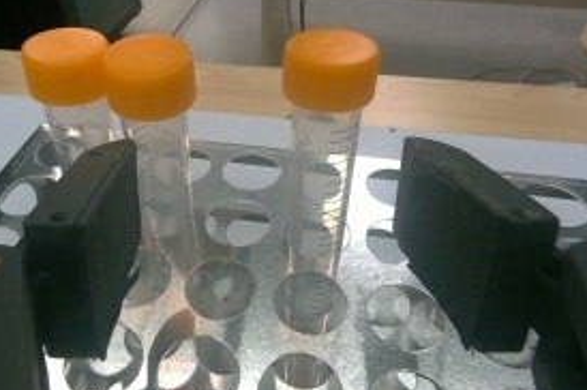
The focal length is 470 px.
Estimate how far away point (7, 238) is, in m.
0.134
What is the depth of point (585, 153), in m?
0.269
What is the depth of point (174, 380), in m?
0.105
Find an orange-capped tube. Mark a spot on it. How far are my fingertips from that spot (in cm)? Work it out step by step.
Where the fingertips would meet: pixel (272, 204), depth ≈ 11.2 cm
Orange-capped tube: pixel (330, 56), depth ≈ 9.9 cm
Forward = object depth - fingertip depth = 9.9 - 11.2 = -1.3 cm
Right of the fingertips ≈ 1.1 cm
Down from the fingertips ≈ -3.2 cm
Straight-line distance = sqrt(forward^2 + right^2 + down^2) = sqrt((-1.3)^2 + 1.1^2 + (-3.2)^2) = 3.6 cm
